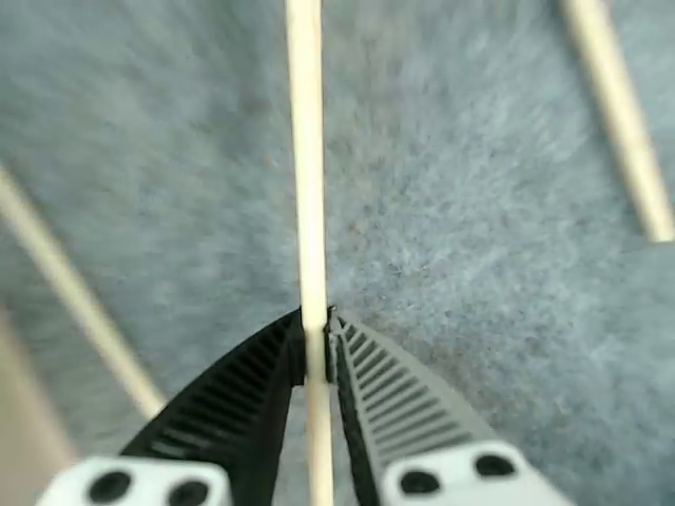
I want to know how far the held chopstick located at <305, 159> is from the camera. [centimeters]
11.1cm, roughly.
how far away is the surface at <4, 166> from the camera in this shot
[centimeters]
Around 14.7cm.
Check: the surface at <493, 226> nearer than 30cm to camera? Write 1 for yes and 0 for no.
1
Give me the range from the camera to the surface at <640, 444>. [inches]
Roughly 5.9in.
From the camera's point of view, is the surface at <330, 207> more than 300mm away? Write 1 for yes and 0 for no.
0
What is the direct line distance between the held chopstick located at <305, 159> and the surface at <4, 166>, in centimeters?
Approximately 10.2cm.
